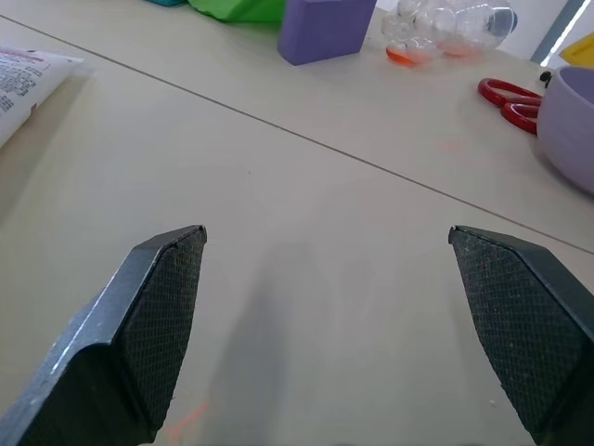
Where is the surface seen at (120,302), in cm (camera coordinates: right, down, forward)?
(-2.9, 1.4, 6.2)

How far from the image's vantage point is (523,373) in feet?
0.228

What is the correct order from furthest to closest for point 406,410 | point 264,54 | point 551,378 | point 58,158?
1. point 264,54
2. point 58,158
3. point 406,410
4. point 551,378

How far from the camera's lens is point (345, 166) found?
0.240 m

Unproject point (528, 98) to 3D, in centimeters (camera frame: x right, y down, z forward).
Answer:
(24.9, -13.1, 38.2)

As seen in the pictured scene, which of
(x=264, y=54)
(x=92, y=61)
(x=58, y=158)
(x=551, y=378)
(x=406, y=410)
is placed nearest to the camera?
(x=551, y=378)

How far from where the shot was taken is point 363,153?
0.845ft

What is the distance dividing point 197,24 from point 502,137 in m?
0.316

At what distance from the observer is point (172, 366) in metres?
0.075

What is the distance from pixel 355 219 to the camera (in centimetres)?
20.0

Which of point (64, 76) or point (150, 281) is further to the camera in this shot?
point (64, 76)

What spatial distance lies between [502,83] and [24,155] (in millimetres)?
456

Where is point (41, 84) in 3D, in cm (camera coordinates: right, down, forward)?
(-14.2, -7.8, 20.5)

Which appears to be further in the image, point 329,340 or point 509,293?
point 329,340

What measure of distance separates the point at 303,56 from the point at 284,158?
0.160 meters

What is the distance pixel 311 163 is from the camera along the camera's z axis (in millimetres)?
234

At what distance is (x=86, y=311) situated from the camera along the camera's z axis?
0.061m

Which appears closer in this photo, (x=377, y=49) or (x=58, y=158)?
(x=58, y=158)

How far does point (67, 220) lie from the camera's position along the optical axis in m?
0.156

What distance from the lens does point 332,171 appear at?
0.761 ft

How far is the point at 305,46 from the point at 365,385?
0.298 metres

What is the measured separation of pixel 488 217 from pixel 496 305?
17.6 cm
